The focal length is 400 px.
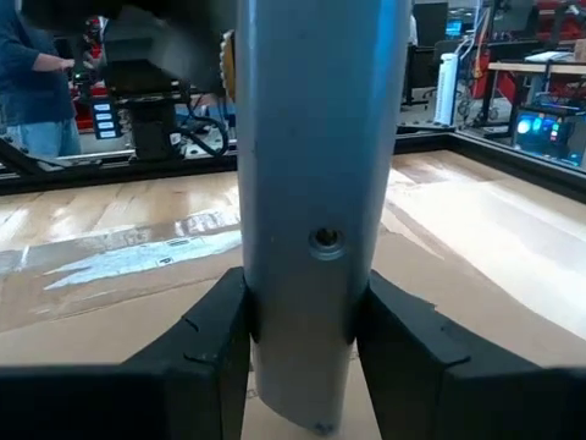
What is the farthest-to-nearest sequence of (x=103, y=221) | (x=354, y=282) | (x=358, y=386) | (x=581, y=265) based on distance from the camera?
(x=103, y=221) > (x=581, y=265) > (x=358, y=386) > (x=354, y=282)

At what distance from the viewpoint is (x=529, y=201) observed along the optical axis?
1.129ft

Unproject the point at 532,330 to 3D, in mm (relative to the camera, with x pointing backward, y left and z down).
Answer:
(-195, -113, 52)

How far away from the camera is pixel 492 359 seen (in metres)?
0.063

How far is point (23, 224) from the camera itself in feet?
1.150

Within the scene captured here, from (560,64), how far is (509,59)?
0.783 m

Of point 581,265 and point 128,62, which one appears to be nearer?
point 581,265

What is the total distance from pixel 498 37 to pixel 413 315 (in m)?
4.060

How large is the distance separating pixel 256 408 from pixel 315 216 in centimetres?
9.8

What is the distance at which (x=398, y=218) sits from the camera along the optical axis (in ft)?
1.067

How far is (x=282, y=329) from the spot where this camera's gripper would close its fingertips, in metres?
0.021

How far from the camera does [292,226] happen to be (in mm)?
79

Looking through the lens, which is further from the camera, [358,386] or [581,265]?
[581,265]

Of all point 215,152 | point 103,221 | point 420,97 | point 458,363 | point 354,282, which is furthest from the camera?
point 420,97

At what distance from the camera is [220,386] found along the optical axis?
62mm

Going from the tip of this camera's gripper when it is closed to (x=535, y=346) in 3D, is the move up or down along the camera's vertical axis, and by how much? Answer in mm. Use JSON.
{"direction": "down", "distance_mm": 39}

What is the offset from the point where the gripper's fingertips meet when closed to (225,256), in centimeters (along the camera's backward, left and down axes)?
(-16.7, 5.1, 0.7)

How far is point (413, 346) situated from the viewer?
0.232 ft

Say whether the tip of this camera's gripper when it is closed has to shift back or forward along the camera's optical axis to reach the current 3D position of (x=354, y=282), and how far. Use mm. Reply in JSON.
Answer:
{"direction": "back", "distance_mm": 25}

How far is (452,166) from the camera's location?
0.443m

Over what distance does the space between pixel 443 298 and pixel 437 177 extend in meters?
0.218

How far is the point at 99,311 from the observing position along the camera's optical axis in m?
0.220

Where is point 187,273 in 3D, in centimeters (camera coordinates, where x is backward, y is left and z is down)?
(-25.7, 6.9, 3.5)

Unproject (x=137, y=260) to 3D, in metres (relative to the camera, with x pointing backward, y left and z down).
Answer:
(-0.276, 0.111, 0.029)

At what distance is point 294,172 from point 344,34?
24 millimetres

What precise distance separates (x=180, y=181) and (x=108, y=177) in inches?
3.47

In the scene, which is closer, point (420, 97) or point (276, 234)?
point (276, 234)
